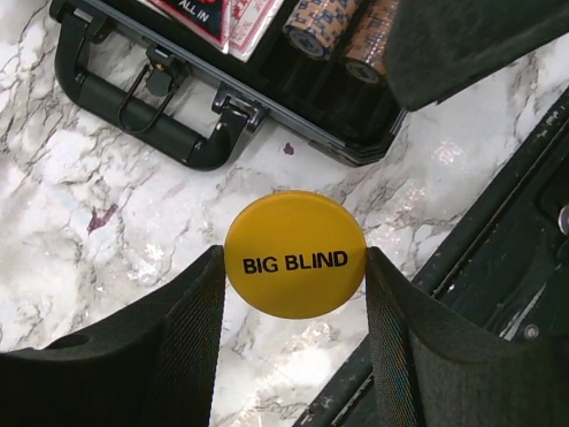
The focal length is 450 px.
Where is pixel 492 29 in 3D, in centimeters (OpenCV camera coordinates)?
(3.6, -3.2, 7.4)

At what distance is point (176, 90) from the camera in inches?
12.74

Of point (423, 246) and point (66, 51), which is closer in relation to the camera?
point (66, 51)

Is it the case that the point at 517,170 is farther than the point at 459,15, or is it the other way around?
the point at 517,170

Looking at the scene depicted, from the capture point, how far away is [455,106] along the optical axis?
35.4 cm

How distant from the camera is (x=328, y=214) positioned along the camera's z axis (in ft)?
0.464

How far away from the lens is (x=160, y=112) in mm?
318

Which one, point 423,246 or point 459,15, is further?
point 423,246

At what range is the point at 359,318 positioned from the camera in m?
0.347

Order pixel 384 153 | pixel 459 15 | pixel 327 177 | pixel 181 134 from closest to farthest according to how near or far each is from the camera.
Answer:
pixel 459 15 < pixel 384 153 < pixel 181 134 < pixel 327 177

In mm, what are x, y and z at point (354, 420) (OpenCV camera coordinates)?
(54, 159, 347)

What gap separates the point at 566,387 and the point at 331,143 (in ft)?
0.889

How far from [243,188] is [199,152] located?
43 millimetres

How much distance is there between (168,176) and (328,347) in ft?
0.578

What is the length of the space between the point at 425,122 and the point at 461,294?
5.53 inches

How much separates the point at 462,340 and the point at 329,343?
11.15 inches

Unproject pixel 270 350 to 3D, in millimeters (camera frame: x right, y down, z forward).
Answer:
(-10, 103, 343)

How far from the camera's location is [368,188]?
0.349 meters

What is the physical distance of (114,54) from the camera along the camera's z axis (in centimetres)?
34.0

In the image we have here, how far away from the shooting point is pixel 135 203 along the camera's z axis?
34.0 centimetres

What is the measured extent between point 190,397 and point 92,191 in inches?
10.68

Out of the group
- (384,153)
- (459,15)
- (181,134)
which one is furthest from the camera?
(181,134)

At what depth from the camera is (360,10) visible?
0.317m
